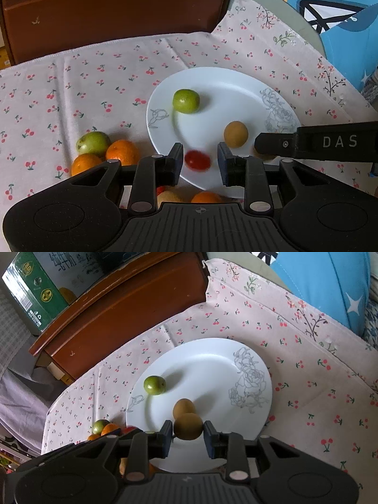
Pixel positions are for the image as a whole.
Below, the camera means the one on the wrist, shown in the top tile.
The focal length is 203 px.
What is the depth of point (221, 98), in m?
0.28
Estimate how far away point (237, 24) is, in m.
0.39
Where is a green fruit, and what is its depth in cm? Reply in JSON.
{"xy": [92, 143], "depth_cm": 16.8}
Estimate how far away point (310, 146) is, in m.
0.10
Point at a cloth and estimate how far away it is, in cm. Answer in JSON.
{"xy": [65, 85], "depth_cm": 23.8}
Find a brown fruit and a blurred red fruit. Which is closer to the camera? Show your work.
Brown fruit: at (235, 134), depth: about 21.2 cm
Blurred red fruit: at (198, 160), depth: about 18.5 cm
Depths: 18.5 < 21.2
Closer: blurred red fruit
